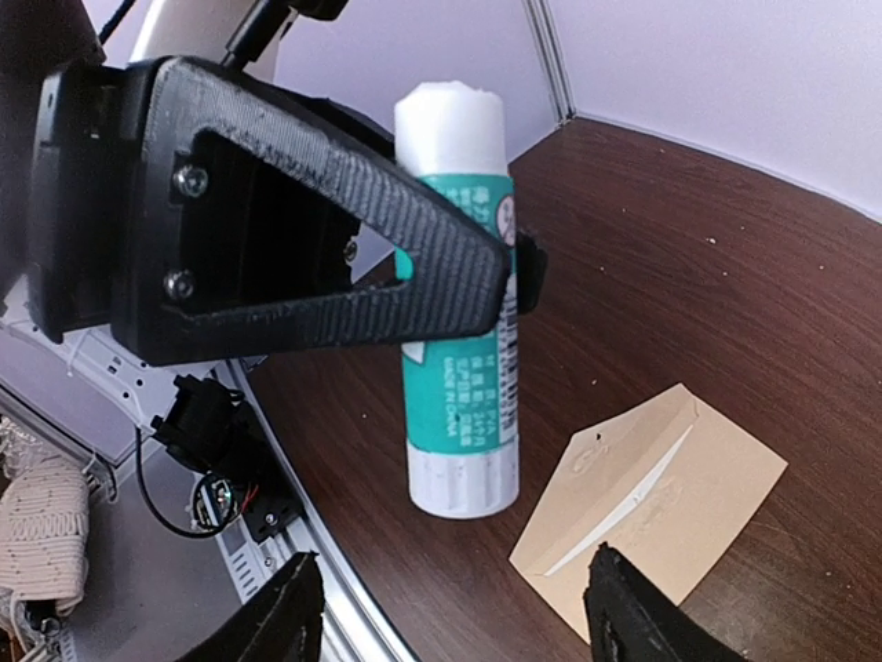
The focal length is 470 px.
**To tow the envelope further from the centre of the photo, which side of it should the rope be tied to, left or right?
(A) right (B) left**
A

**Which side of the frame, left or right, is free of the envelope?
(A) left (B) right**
A

